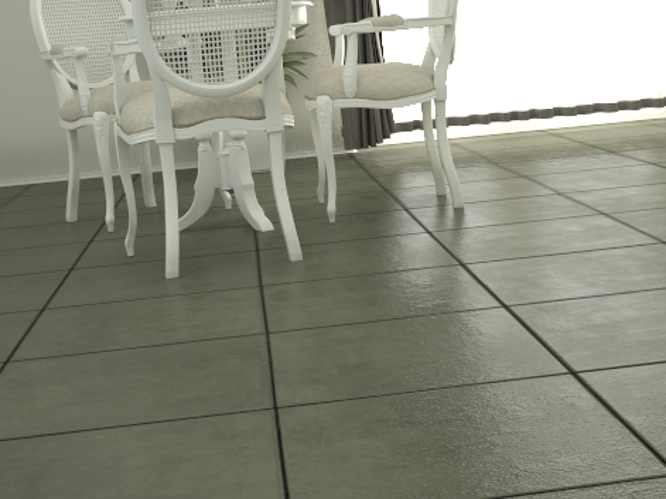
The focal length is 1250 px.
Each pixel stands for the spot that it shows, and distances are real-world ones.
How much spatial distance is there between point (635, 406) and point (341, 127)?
5.05 meters

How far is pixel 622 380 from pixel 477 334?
20.0 inches

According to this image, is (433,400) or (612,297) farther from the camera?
(612,297)

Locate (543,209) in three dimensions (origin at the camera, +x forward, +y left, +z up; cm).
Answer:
(451, -76, 14)

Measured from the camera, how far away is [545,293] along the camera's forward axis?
318cm

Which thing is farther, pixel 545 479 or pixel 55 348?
pixel 55 348

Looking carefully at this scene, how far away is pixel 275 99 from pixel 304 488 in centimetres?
206

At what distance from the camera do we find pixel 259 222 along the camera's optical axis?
4628 mm

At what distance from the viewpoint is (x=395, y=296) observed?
3.31 metres

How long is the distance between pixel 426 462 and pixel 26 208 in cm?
426

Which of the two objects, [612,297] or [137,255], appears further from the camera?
[137,255]

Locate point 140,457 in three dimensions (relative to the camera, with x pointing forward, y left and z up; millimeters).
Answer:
(2225, 334, -360)

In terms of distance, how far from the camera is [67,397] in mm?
2645

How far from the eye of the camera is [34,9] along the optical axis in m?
5.23

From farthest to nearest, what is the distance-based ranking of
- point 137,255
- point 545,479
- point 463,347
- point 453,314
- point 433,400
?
point 137,255
point 453,314
point 463,347
point 433,400
point 545,479

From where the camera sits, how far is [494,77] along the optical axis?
7.22 m

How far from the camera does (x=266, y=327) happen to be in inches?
122

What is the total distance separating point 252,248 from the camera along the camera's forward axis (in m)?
4.27

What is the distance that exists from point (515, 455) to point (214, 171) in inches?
114

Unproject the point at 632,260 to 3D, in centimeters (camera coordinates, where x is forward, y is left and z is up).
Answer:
(348, -84, -3)

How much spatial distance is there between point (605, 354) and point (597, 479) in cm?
70

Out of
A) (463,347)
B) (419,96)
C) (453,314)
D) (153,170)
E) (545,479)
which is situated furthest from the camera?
(153,170)

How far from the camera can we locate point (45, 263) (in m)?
4.35
